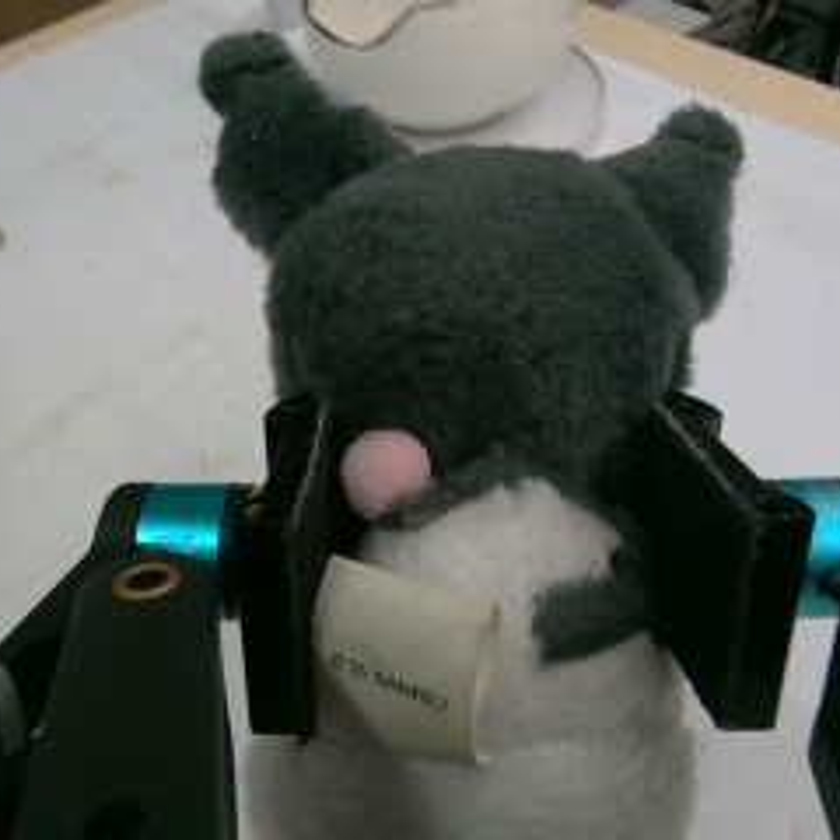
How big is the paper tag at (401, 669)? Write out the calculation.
True size ≈ 1.7 cm
Opposite edges: (393, 750), (411, 583)
Apparent size = √((411 − 393)² + (750 − 583)²) = 168 px
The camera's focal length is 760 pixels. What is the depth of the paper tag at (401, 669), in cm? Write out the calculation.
Distance from the camera = focal length × true size ÷ apparent size = 760 × 1.7 ÷ 168 = 7.7 cm
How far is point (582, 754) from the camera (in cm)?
7.7
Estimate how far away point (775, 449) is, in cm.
26.7
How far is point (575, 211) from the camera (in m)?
0.085
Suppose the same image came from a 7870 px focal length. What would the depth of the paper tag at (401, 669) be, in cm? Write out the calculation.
Distance from the camera = focal length × true size ÷ apparent size = 7870 × 1.7 ÷ 168 = 79.6 cm
